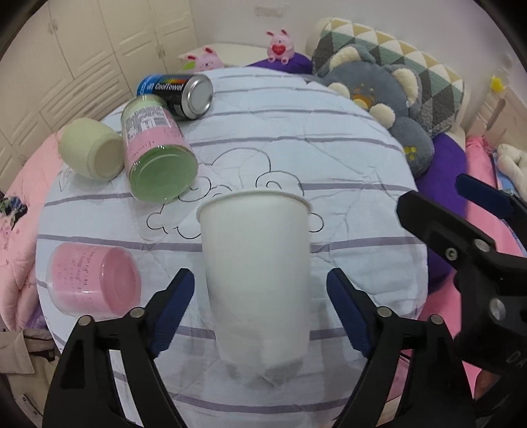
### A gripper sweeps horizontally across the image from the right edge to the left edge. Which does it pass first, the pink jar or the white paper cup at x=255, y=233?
The white paper cup.

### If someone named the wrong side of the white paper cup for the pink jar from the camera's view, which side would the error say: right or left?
Right.

